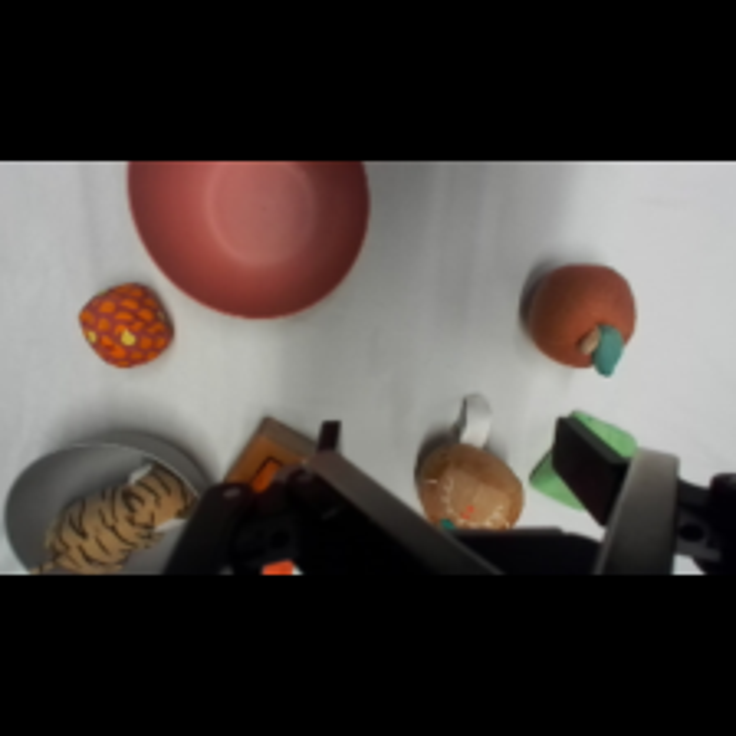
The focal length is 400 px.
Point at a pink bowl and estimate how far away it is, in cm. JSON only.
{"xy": [241, 238], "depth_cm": 35.1}
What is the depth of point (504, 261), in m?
0.377
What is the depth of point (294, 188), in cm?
34.4
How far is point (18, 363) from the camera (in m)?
0.365
